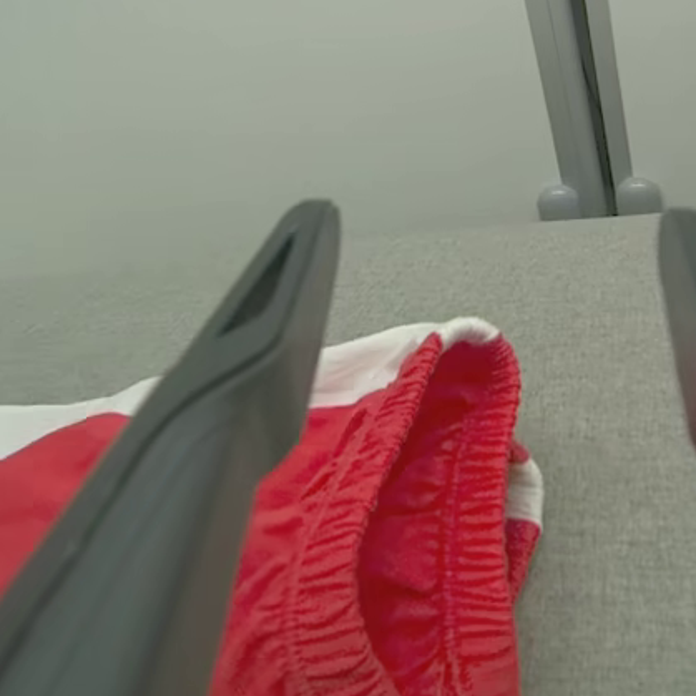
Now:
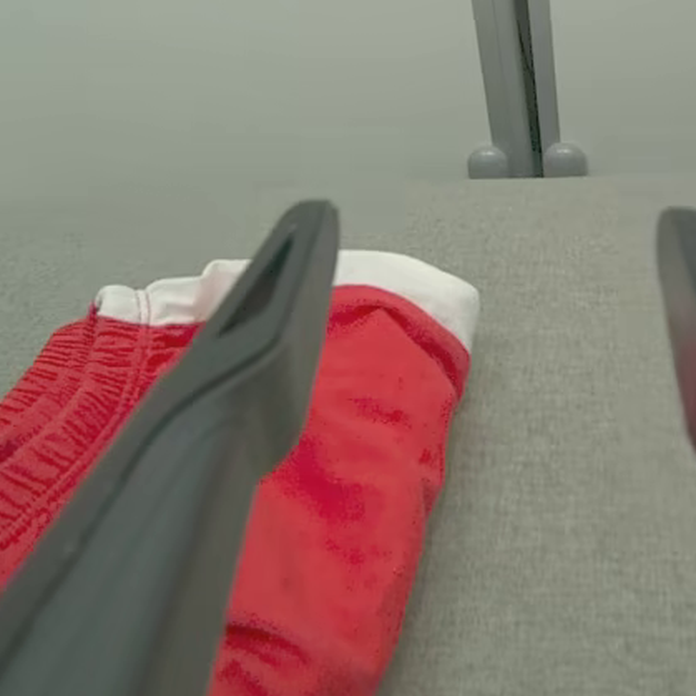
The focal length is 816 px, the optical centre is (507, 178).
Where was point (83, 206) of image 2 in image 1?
[151, 270]
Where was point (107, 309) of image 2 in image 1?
hidden
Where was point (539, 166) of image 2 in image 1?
[612, 204]
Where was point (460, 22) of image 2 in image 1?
[521, 59]
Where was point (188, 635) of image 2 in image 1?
on the gripper
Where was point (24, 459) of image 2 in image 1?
hidden
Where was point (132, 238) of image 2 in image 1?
[199, 301]
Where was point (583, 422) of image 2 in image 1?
[692, 491]
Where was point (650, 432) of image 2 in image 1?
out of view
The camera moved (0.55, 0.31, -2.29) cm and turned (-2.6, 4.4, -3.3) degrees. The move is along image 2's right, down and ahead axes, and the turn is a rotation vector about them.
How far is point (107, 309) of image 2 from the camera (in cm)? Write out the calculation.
Same point in image 1: hidden, so can't triangulate
Depth by eye ≈ 26.9 cm
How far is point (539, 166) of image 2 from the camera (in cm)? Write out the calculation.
Same point in image 1: (612, 204)
Lens distortion: small
With the camera's turn undone = (612, 204) rotated by (2.6, -4.4, 3.3) degrees = (548, 171)
Parallax in x = 548 - 539 = 9 px, too small to triangulate
Depth by eye ≈ 77.5 cm
